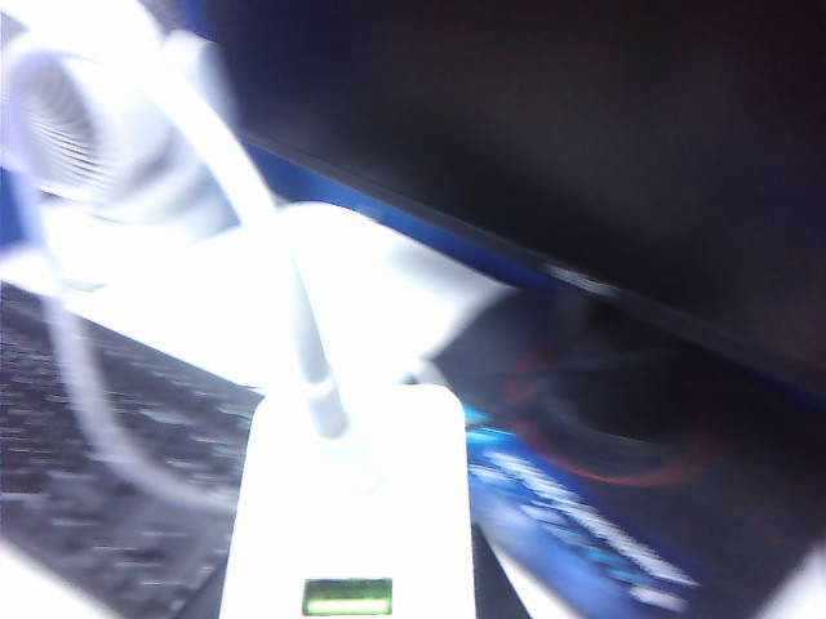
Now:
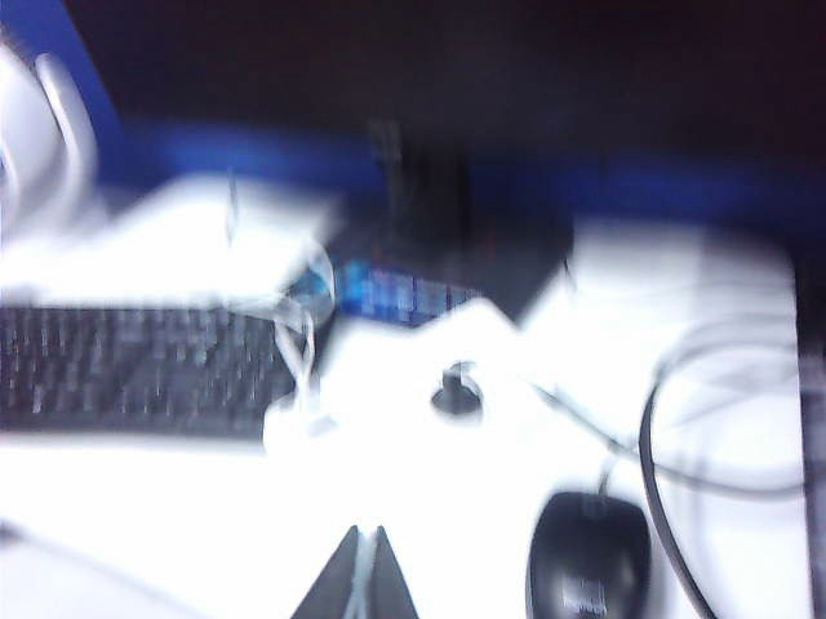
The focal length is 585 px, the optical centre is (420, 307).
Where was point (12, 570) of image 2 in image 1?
out of view
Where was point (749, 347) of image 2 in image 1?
out of view
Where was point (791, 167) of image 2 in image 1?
out of view
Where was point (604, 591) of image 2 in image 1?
out of view
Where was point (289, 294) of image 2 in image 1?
hidden
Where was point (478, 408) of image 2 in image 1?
out of view
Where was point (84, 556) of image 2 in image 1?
out of view
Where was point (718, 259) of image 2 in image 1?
out of view
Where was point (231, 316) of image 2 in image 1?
hidden
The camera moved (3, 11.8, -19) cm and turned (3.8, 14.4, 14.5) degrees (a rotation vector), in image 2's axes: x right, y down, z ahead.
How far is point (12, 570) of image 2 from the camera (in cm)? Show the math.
Match in image 1: out of view, so can't triangulate
Depth: about 37.9 cm
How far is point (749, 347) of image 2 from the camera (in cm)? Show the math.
Match in image 1: out of view, so can't triangulate
Depth: about 44.9 cm
